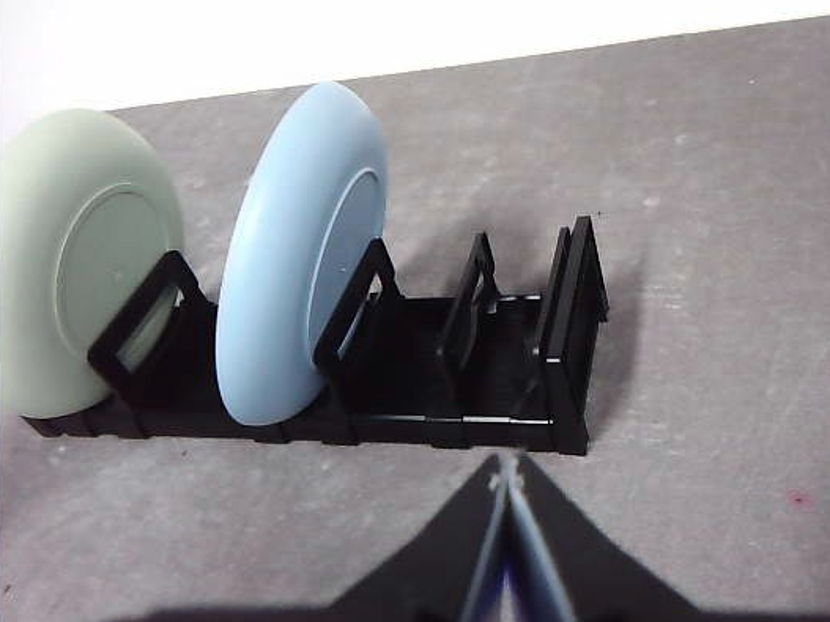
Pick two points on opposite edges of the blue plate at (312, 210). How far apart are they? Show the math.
Physical span: about 18.0 cm
Edge pixels: (236, 417), (357, 97)
Apparent span = sqrt((357 - 236)^2 + (417 - 97)^2) = 342 px
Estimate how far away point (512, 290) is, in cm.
50.8
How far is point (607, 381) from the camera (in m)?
0.428
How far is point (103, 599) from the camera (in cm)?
40.2
